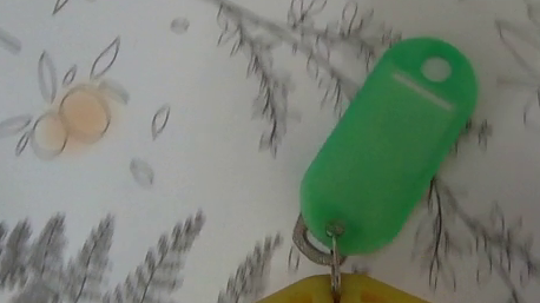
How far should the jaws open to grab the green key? Maybe 2.2 cm.
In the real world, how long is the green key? 4.8 cm, roughly.
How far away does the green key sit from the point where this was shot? It's roughly 9.2 cm from the lens.
